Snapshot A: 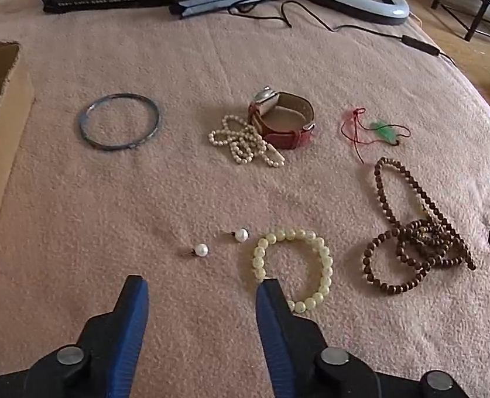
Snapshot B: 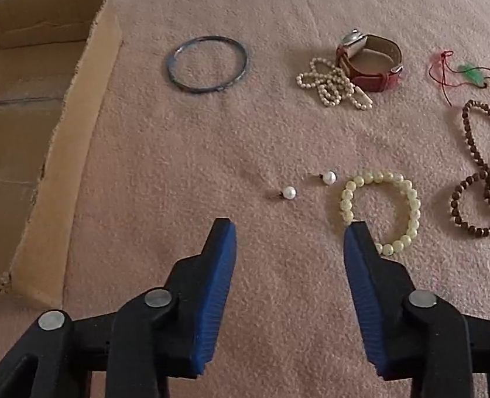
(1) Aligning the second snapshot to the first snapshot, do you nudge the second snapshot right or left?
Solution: left
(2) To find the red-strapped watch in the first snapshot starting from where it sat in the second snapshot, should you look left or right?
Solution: left
